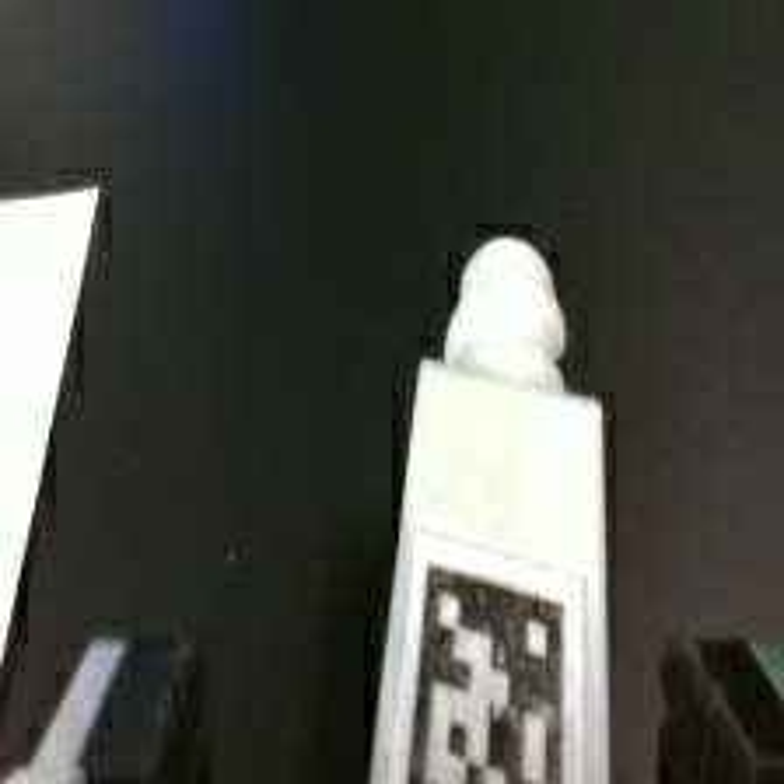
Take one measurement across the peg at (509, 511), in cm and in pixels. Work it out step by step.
Actual size ≈ 3.1 cm
Edges: (404, 511), (603, 511)
Size in pixels = 603 - 404 = 199 px
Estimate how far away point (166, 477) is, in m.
0.12
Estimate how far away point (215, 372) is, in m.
0.14
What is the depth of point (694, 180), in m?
0.16
